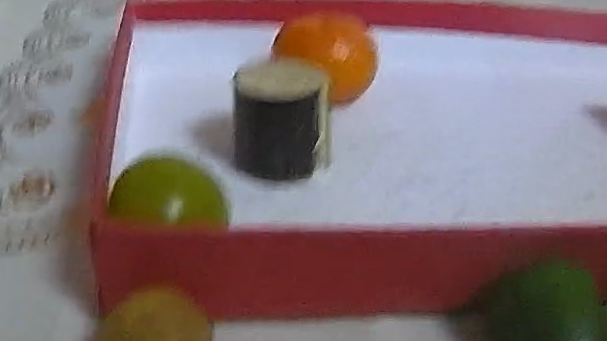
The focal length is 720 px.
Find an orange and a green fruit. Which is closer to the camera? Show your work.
Orange: pixel (337, 42), depth ≈ 29.1 cm
Green fruit: pixel (546, 316), depth ≈ 16.8 cm
Comparison: 16.8 < 29.1
Closer: green fruit
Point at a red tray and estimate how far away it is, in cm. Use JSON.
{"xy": [487, 156], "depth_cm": 27.7}
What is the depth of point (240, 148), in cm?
25.7
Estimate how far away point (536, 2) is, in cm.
47.8
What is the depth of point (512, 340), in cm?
17.5
